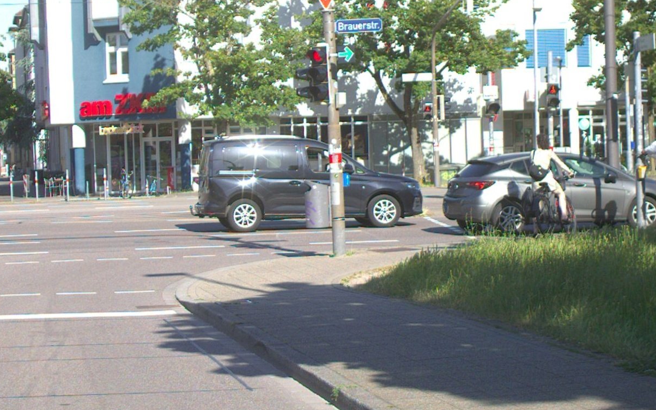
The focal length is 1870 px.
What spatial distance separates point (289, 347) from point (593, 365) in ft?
9.65

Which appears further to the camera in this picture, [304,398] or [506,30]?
[506,30]

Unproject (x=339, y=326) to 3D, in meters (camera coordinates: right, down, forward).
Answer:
(0.10, 1.04, 16.07)

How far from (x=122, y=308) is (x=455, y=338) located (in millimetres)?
6854

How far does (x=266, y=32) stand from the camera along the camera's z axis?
7607cm

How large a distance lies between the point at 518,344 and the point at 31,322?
698cm

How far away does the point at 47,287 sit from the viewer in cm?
2412

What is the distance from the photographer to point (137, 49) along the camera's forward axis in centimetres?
7614

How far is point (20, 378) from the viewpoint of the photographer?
1394cm

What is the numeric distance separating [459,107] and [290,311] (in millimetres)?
61400

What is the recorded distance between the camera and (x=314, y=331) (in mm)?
15694

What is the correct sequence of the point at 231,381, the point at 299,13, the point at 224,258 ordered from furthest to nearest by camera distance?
the point at 299,13 → the point at 224,258 → the point at 231,381

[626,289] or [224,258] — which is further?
[224,258]

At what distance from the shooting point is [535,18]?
260ft

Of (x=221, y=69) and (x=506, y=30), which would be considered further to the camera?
(x=506, y=30)

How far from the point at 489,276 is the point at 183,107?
188 feet

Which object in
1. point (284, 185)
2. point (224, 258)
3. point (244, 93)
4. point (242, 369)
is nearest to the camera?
point (242, 369)

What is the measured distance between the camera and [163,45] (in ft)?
221

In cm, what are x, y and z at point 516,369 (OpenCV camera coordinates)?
(125, 108, 1238)

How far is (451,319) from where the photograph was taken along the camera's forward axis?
52.9 feet

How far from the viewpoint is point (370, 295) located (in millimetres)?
20223

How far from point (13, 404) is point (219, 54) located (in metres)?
52.2

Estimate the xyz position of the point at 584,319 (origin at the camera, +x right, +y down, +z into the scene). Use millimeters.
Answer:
(1976, 878, 14481)
